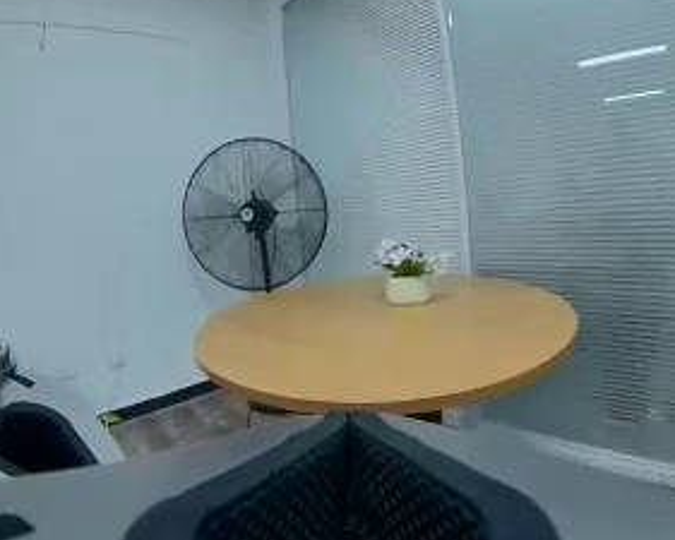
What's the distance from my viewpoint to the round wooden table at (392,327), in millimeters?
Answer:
It's 829 millimeters away.
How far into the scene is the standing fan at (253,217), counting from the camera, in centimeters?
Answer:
179.5 centimeters or so.
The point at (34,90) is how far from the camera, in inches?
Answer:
Estimated at 53.9 inches.
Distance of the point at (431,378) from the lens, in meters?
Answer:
Estimated at 0.568 meters.
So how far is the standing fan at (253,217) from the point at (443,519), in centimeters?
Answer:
Looks like 181.1 centimeters.
